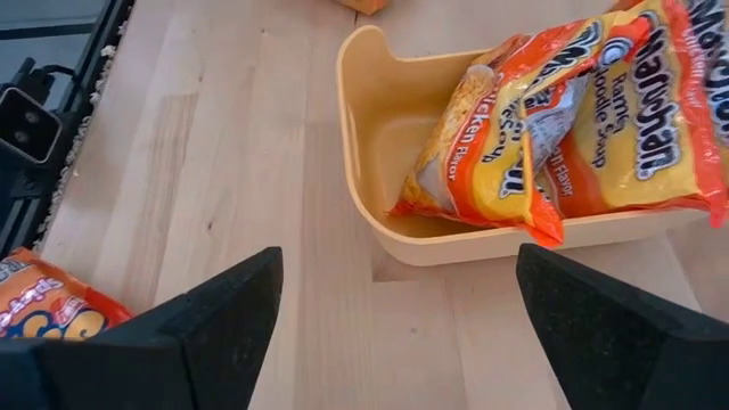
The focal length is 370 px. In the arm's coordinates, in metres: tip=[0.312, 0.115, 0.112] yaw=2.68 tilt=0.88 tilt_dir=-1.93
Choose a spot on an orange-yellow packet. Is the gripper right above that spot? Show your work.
Orange-yellow packet: pixel (633, 161)
Going straight down, the gripper lands at: (406, 340)
Offset right in the picture ≈ 0.103 m
Offset up in the picture ≈ 0.059 m
Picture right, in the arm's axes = (cos(yaw), sin(yaw)) = (cos(2.68), sin(2.68)) = (-0.895, 0.445)
Picture up, in the arm's axes = (-sin(yaw), cos(yaw)) = (-0.445, -0.895)
Move = offset right · picture right + offset up · picture up = 0.103 · (-0.895, 0.445) + 0.059 · (-0.445, -0.895) = (-0.118, -0.007) m
Goal = tip + move = (0.312, 0.115) + (-0.118, -0.007) = (0.194, 0.108) m
Length of the move = √((-0.118)² + (-0.007)²) = 0.118 m
Lined up (within 0.02 m)? 0.118 ≥ 0.02, so no
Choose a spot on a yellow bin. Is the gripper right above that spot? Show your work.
Yellow bin: pixel (395, 90)
Going straight down, the gripper lands at: (406, 340)
Offset right in the picture ≈ 0.002 m
Offset up in the picture ≈ 0.161 m
Picture right, in the arm's axes = (cos(yaw), sin(yaw)) = (cos(2.68), sin(2.68)) = (-0.895, 0.445)
Picture up, in the arm's axes = (-sin(yaw), cos(yaw)) = (-0.445, -0.895)
Move = offset right · picture right + offset up · picture up = 0.002 · (-0.895, 0.445) + 0.161 · (-0.445, -0.895) = (-0.073, -0.143) m
Goal = tip + move = (0.312, 0.115) + (-0.073, -0.143) = (0.239, -0.028) m
Length of the move = √((-0.073)² + (-0.143)²) = 0.161 m
Lined up (within 0.02 m)? 0.161 ≥ 0.02, so no
